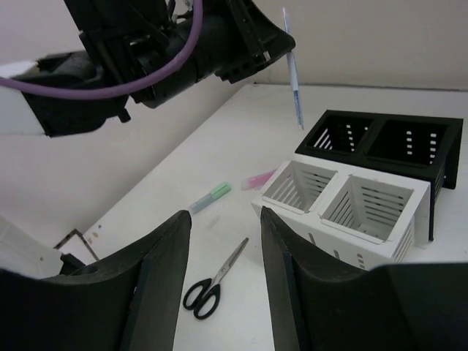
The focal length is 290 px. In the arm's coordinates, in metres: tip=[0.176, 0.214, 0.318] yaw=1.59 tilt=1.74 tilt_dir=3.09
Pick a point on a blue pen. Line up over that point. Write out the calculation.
Blue pen: pixel (291, 60)
Spot straight below the gripper: below the picture
Error right in the picture ≈ 0.066 m
Error up in the picture ≈ 0.264 m
Picture right, in the arm's axes = (cos(yaw), sin(yaw)) = (cos(1.59), sin(1.59)) = (-0.019, 1.000)
Picture up, in the arm's axes = (-sin(yaw), cos(yaw)) = (-1.000, -0.019)
Move = error right × picture right + error up × picture up = 0.066 × (-0.019, 1.000) + 0.264 × (-1.000, -0.019) = (-0.265, 0.061) m
Target = tip + move = (0.176, 0.214) + (-0.265, 0.061) = (-0.089, 0.275) m
Distance to move = √((-0.265)² + 0.061²) = 0.272 m
Already lined up (within 0.02 m)? 0.272 ≥ 0.02, so no
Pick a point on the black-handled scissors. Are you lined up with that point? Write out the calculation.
Black-handled scissors: pixel (210, 285)
Spot straight below the gripper: below the picture
Error right in the picture ≈ -0.170 m
Error up in the picture ≈ 0.155 m
Picture right, in the arm's axes = (cos(yaw), sin(yaw)) = (cos(1.59), sin(1.59)) = (-0.019, 1.000)
Picture up, in the arm's axes = (-sin(yaw), cos(yaw)) = (-1.000, -0.019)
Move = error right × picture right + error up × picture up = -0.170 × (-0.019, 1.000) + 0.155 × (-1.000, -0.019) = (-0.152, -0.173) m
Target = tip + move = (0.176, 0.214) + (-0.152, -0.173) = (0.024, 0.041) m
Distance to move = √((-0.152)² + (-0.173)²) = 0.230 m
Lined up (within 0.02 m)? 0.230 ≥ 0.02, so no
